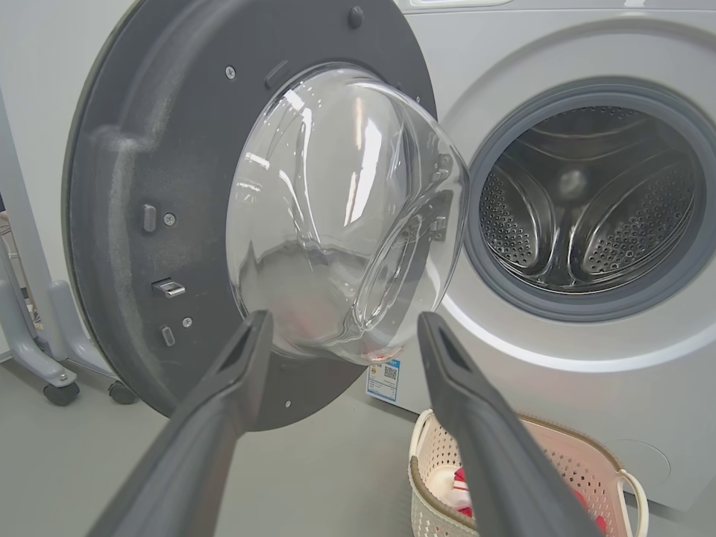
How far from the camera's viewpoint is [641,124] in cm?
47.7

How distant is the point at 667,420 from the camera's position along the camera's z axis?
0.523 m

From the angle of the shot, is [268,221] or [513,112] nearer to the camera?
[268,221]

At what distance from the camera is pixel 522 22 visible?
43.4cm

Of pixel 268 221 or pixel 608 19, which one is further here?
pixel 608 19

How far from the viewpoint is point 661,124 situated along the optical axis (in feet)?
1.499

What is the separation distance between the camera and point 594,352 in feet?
1.752

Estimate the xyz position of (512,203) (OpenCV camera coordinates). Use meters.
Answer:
(0.247, -0.103, 0.592)

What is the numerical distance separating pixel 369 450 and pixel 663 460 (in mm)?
462

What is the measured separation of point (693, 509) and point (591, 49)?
0.770 metres

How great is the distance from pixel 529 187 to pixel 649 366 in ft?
1.023

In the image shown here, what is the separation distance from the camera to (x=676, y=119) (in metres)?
0.428

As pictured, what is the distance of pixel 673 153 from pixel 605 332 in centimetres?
25.1

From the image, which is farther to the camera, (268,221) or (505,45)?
(505,45)

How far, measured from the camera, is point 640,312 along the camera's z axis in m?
0.500

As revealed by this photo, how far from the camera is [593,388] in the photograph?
55.6cm

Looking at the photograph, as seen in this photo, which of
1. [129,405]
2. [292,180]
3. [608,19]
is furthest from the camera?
[129,405]

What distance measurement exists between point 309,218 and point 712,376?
0.586m

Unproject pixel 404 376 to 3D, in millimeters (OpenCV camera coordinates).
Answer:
(84, 194, 648)

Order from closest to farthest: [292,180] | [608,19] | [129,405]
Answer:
[292,180], [608,19], [129,405]

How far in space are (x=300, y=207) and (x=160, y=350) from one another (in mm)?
122

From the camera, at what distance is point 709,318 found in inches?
17.88

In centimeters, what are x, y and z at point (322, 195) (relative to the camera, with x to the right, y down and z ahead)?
(-2.3, -4.7, 24.0)
